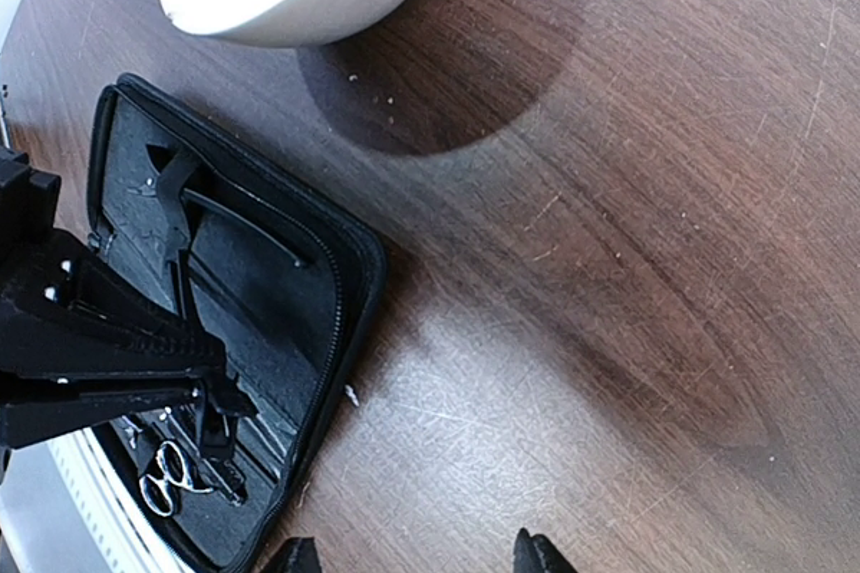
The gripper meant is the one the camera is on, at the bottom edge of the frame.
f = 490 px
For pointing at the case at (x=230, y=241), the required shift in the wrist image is up.
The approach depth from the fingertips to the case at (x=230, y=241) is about 126 millimetres.
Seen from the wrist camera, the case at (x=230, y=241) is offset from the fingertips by 77 millimetres to the left.
